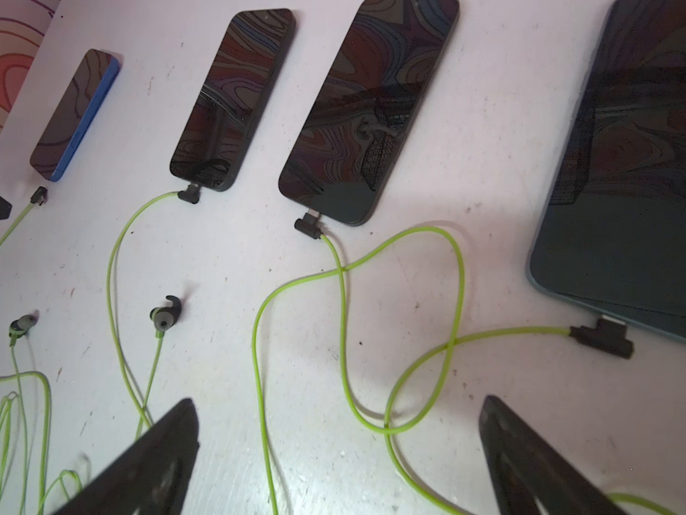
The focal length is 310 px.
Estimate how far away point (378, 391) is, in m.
0.161
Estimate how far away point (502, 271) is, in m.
0.152
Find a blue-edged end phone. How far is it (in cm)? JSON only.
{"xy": [96, 72], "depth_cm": 35.1}
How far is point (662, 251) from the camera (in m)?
0.125
